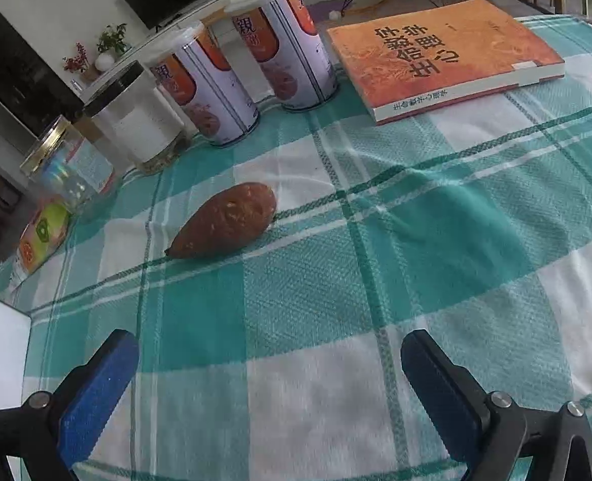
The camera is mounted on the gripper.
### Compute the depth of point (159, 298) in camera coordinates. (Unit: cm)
22.4

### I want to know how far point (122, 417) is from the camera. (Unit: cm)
17.7

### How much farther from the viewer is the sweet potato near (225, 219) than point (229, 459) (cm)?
5.2

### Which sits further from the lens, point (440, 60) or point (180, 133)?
point (180, 133)

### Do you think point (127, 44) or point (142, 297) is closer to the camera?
point (142, 297)

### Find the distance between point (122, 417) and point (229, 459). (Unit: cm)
9.8

